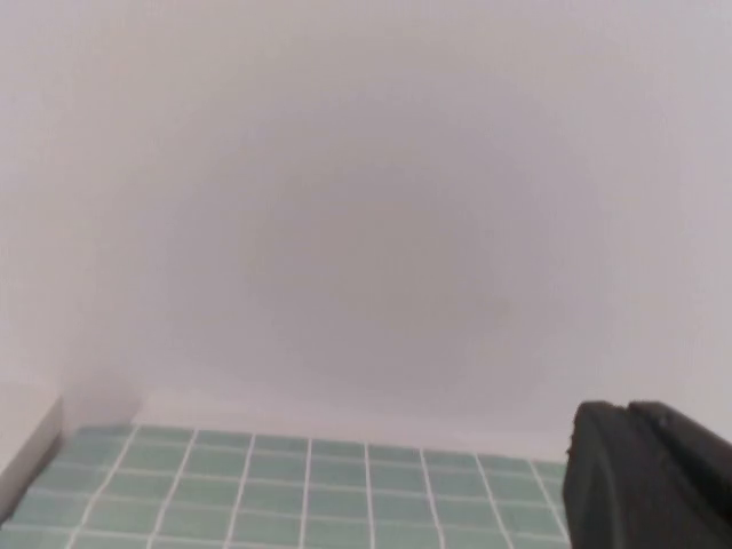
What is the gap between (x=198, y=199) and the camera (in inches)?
23.38

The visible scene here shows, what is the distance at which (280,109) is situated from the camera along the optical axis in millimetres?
572

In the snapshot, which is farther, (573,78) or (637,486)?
(573,78)

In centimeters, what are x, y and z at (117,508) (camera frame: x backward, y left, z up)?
(-51.6, 18.5, -16.7)

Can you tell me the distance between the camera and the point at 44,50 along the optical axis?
1.838 ft

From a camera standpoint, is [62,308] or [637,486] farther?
[62,308]

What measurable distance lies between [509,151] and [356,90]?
137 millimetres

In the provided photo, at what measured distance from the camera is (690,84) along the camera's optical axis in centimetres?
56.7

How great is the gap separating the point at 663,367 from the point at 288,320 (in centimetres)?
34.4

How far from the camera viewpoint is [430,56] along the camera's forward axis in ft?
1.840

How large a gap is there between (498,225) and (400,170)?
0.318ft

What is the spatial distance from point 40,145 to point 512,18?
1.305ft

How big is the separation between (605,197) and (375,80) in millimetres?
217

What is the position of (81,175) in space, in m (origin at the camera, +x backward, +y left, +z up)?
(-0.588, 0.240, 0.089)

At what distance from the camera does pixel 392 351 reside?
63.4cm

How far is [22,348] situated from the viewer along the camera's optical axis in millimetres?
634

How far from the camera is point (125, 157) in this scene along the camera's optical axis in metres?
0.583

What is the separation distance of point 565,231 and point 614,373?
144 mm

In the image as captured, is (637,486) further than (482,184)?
No

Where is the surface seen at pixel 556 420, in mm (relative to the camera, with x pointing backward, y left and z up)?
(-654, -176, -130)

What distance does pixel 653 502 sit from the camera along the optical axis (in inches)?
3.19
